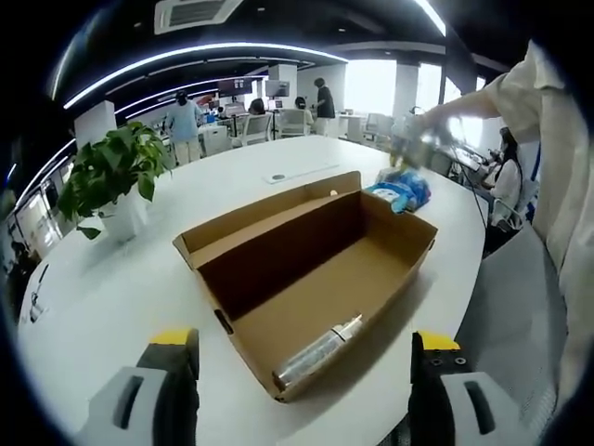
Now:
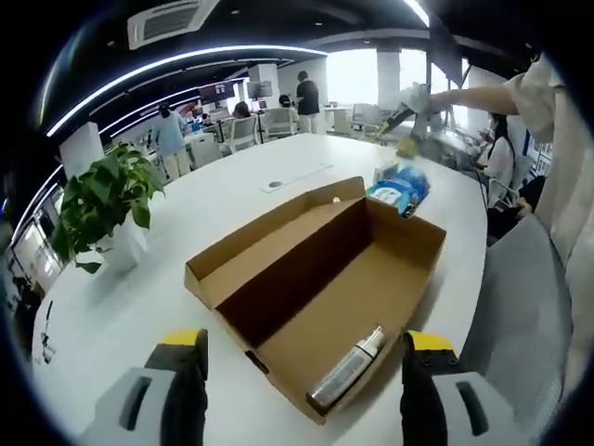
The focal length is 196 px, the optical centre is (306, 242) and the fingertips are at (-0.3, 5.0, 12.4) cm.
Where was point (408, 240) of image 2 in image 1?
[400, 236]
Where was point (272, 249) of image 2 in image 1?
[261, 227]
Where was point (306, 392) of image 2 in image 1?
[273, 371]
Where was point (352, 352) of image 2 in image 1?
[326, 336]
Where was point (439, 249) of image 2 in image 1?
[428, 245]
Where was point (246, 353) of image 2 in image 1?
[215, 311]
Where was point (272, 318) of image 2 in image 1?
[253, 294]
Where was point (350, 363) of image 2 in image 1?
[324, 348]
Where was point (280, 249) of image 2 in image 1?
[268, 227]
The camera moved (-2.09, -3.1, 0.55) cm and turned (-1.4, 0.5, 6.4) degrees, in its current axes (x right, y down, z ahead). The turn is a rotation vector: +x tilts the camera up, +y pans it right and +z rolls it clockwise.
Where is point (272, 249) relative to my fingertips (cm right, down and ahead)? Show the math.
Match in image 1: (261, 227)
Lens distortion: small
Corrected for the turn = (261, 227) rotated by (1.4, -0.5, -6.4) degrees = (257, 227)
Shift in y = 227 - 249 = -22 px
Pixels from centre = 227 - 242 = -15 px
Depth = (focal length · move down - pixels from centre · move ahead) / shift = (196 · (-3.1) - (-15) · 0.55) / (-22) = (-607.6 - (-8.25)) / (-22) = -599.35 / (-22) = 27.2 cm
Right of the camera = (x - centre x) · depth / focal length = (272 - 306) · 27.2 / 196 = -4.7 cm
Down from the camera = (y - centre y) · depth / focal length = (249 - 242) · 27.2 / 196 = 1.0 cm
From the fingertips = (right, down, depth) - fingertips = (-4.7, 1.0, 27.2) - (-0.3, 5.0, 12.4) = (-4.4, -4.0, 14.8) cm
Between the fingers? no
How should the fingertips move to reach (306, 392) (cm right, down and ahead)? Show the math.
Match in image 1: (273, 371)
Lens distortion: too large to triangulate
Depth ≈ 17.9 cm
Right of the camera ≈ 0.0 cm
Down from the camera ≈ 17.3 cm
From the fingertips = (right, down, depth) - fingertips = (0.0, 17.3, 17.9) - (-0.3, 5.0, 12.4) = (0.3, 12.3, 5.5) cm
Between the fingers? no
